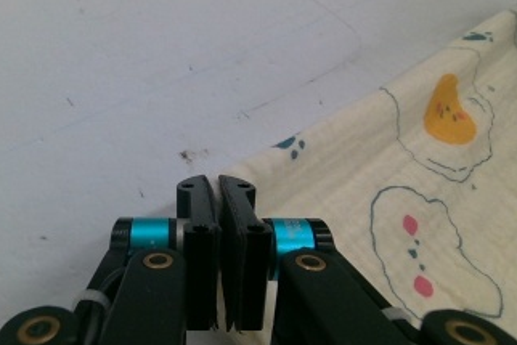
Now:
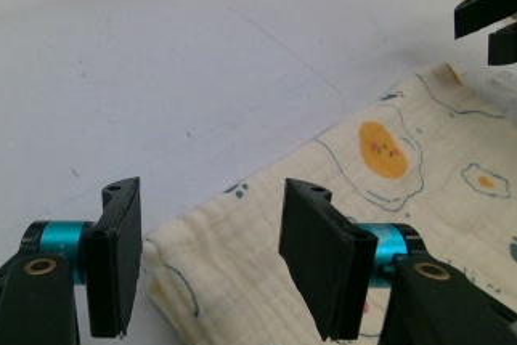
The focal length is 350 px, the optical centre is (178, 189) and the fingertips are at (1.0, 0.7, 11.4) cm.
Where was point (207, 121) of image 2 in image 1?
[211, 55]
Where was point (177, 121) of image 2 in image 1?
[179, 55]
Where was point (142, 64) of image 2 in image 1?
[142, 2]
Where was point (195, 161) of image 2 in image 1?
[197, 93]
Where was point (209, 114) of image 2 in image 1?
[213, 50]
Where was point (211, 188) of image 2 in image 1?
[213, 119]
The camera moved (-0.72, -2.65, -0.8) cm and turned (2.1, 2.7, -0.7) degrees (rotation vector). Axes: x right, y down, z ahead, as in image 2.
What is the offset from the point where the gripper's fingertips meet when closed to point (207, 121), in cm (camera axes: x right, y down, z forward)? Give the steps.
Same point in image 1: (211, 55)
Lens distortion: small
With the camera's turn undone = (211, 55) rotated by (-2.1, -2.7, 0.7) degrees = (196, 70)
Disparity in y = 70 - 121 = -51 px
Pixels from centre = 70 - 189 = -119 px
Depth = (focal length · move down - pixels from centre · move ahead) / disparity = (350 · (-2.65) - (-119) · (-0.8)) / (-51) = (-927.5 - 95.2) / (-51) = -1022.7 / (-51) = 20.1 cm
Right of the camera = (x - centre x) · depth / focal length = (207 - 178) · 20.1 / 350 = 1.7 cm
Down from the camera = (y - centre y) · depth / focal length = (121 - 189) · 20.1 / 350 = -3.9 cm
Offset = (right, down, depth) - fingertips = (1.7, -3.9, 20.1) - (1.0, 0.7, 11.4) = (0.7, -4.6, 8.7) cm
Between the fingers? no
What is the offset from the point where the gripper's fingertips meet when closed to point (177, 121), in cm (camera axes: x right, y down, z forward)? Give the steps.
Same point in image 1: (179, 55)
Lens distortion: small
With the camera's turn undone = (179, 55) rotated by (-2.1, -2.7, 0.7) degrees = (164, 69)
Disparity in y = 69 - 121 = -52 px
Pixels from centre = 69 - 189 = -120 px
Depth = (focal length · move down - pixels from centre · move ahead) / disparity = (350 · (-2.65) - (-120) · (-0.8)) / (-52) = (-927.5 - 96) / (-52) = -1023.5 / (-52) = 19.7 cm
Right of the camera = (x - centre x) · depth / focal length = (177 - 178) · 19.7 / 350 = -0.1 cm
Down from the camera = (y - centre y) · depth / focal length = (121 - 189) · 19.7 / 350 = -3.8 cm
Offset = (right, down, depth) - fingertips = (-0.1, -3.8, 19.7) - (1.0, 0.7, 11.4) = (-1.1, -4.5, 8.3) cm
Between the fingers? no
